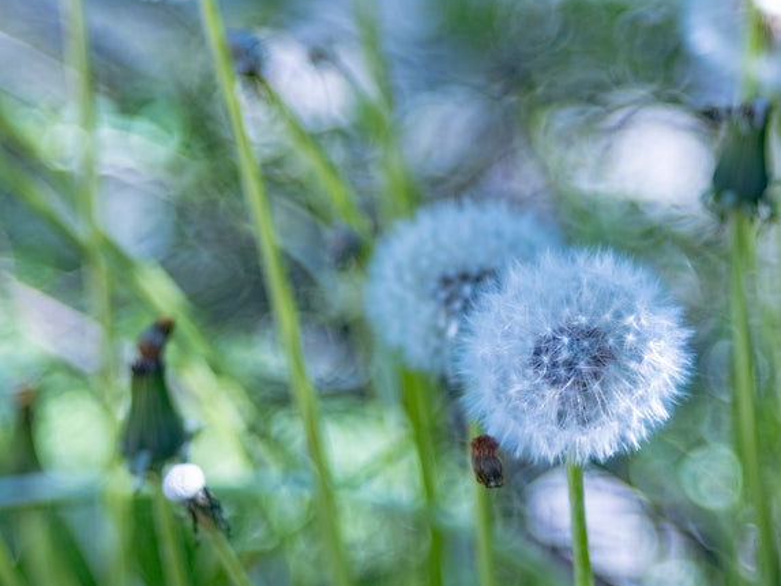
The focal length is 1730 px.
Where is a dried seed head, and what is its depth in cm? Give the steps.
Pixel: (445, 273)
Edges: (378, 334), (513, 209)
Size in pixels = sqrt((513 - 378)**2 + (334 - 209)**2) = 184 px
Real size ~ 4.2 cm
Distance = focal length * real size / size in pixels = 1730 * 4.2 / 184 = 39.5 cm
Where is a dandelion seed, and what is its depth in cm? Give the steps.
Pixel: (573, 357)
Edges: (466, 390), (682, 325)
Size in pixels = sqrt((682 - 466)**2 + (390 - 325)**2) = 226 px
Real size ~ 4.3 cm
Distance = focal length * real size / size in pixels = 1730 * 4.3 / 226 = 32.9 cm
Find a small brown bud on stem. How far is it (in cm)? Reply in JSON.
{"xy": [487, 461], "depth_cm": 31.8}
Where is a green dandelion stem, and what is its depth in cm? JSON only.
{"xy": [89, 136], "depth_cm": 43.1}
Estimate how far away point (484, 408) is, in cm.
33.2
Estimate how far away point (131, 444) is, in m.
0.356
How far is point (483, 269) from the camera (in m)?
0.387
